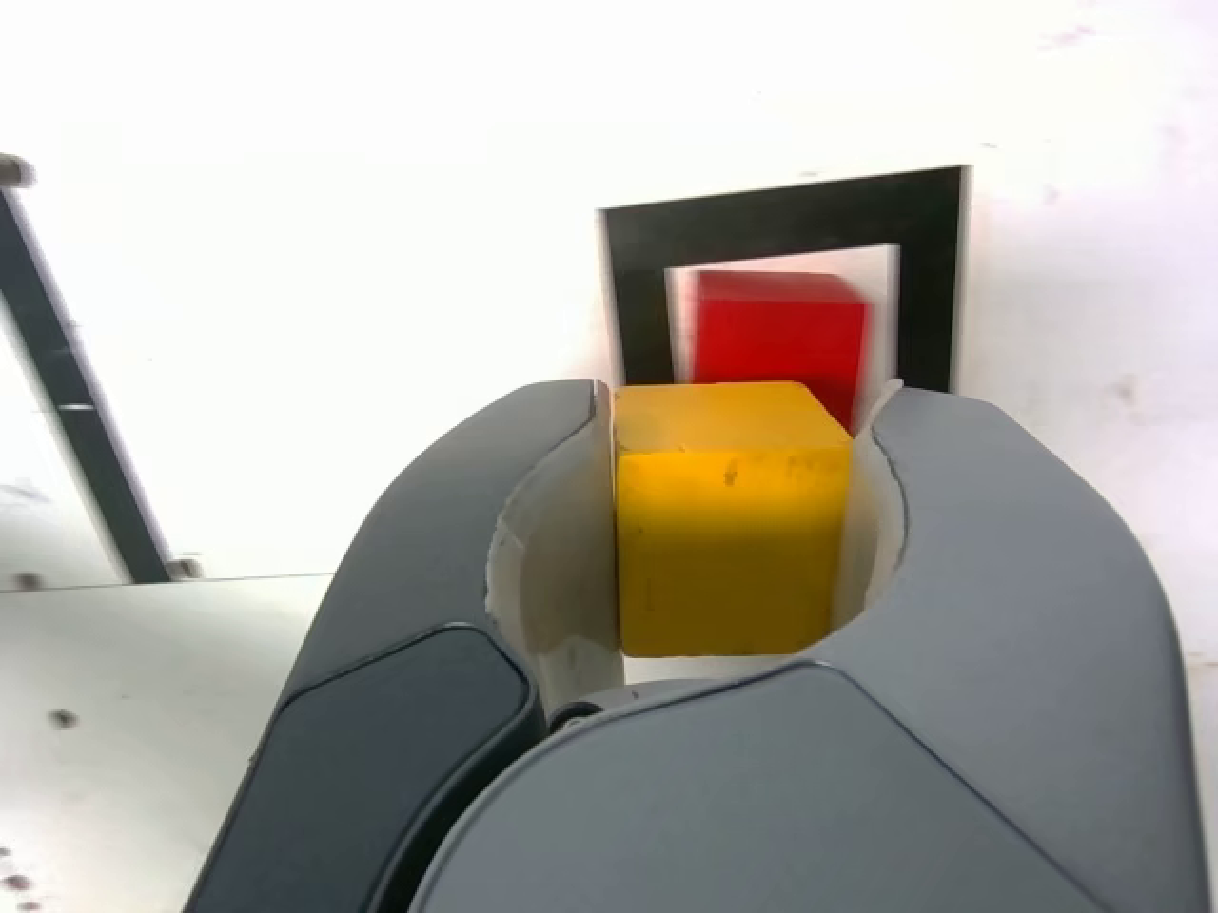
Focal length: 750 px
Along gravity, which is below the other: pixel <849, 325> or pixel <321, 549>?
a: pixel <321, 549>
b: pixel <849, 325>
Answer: a
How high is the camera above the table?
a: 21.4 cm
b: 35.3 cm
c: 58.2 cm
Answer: a
